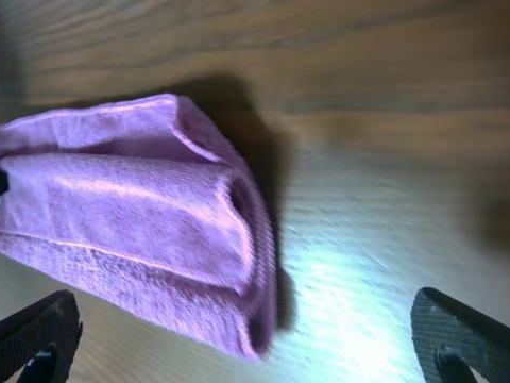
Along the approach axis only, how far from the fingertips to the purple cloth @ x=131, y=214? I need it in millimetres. Estimated 94 millimetres.
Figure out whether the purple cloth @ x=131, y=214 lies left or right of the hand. The purple cloth @ x=131, y=214? left.
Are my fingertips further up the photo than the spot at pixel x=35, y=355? Yes.
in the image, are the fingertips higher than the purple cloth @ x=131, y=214 No.
